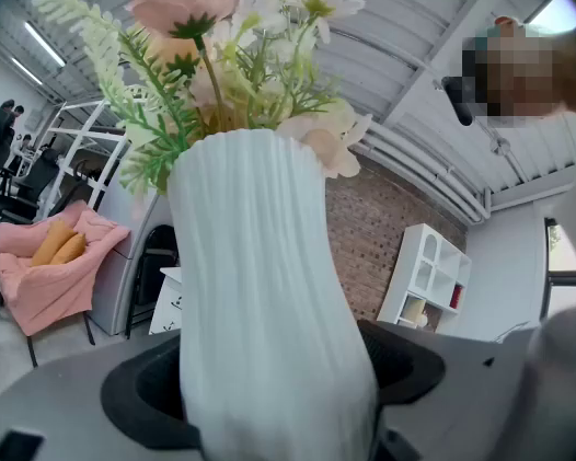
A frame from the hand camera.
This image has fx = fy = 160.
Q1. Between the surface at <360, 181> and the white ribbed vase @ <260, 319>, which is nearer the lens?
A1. white ribbed vase @ <260, 319>

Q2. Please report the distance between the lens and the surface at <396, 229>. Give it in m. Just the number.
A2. 1.63

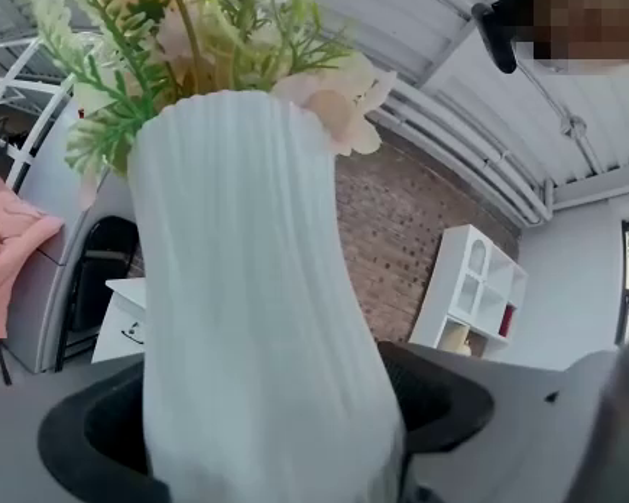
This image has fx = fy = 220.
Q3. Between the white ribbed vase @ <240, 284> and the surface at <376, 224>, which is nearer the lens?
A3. white ribbed vase @ <240, 284>

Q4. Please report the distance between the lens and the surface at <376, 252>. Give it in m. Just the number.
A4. 1.59

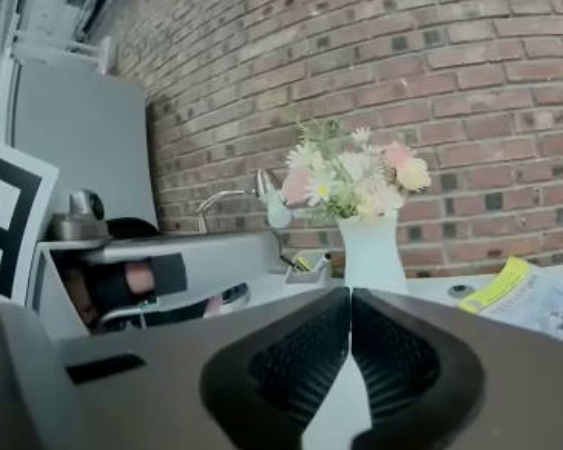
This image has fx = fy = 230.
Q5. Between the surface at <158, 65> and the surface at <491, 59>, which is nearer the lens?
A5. surface at <491, 59>

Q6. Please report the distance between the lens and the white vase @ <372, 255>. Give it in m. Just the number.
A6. 0.26

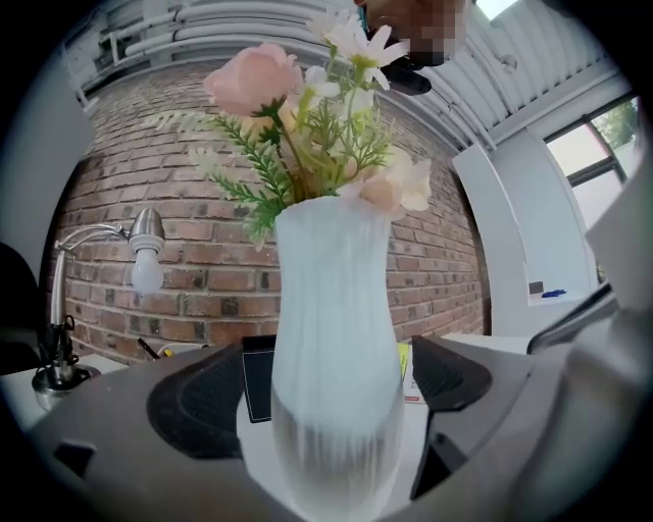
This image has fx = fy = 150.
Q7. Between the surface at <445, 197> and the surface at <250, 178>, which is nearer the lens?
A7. surface at <250, 178>

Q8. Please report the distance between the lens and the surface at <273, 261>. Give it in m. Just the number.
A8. 0.36

